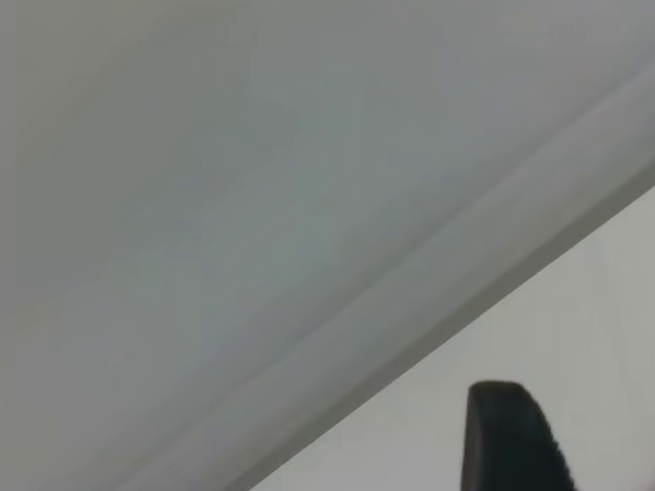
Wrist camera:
- the surface at (x=551, y=455) depth: 10.4 centimetres
- depth of the surface at (x=603, y=410): 61.9 centimetres
- the surface at (x=137, y=356) distance from lens: 57.1 centimetres
- the surface at (x=459, y=408) distance from lens: 65.1 centimetres
- camera-to-surface at (x=577, y=481) distance: 59.9 centimetres
- greater camera distance (the surface at (x=198, y=148), the surface at (x=477, y=140)): The surface at (x=477, y=140)
- true distance the surface at (x=551, y=455) to the surface at (x=459, y=408): 55.9 centimetres
